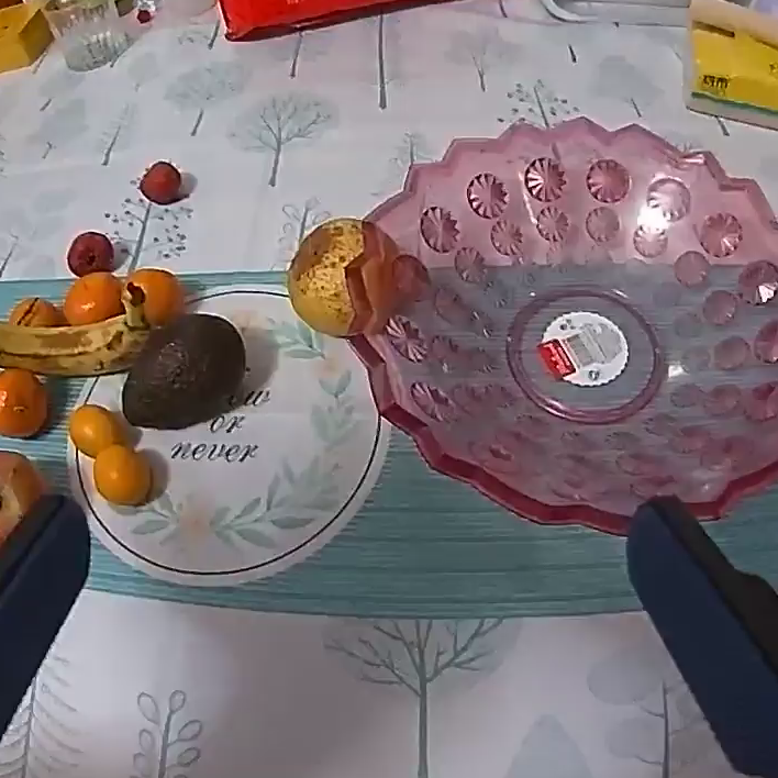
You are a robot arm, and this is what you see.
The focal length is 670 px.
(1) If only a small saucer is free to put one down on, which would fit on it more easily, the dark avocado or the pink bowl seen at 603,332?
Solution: The dark avocado.
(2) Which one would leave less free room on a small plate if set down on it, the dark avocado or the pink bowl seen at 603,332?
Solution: The pink bowl.
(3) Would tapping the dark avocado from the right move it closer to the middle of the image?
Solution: No.
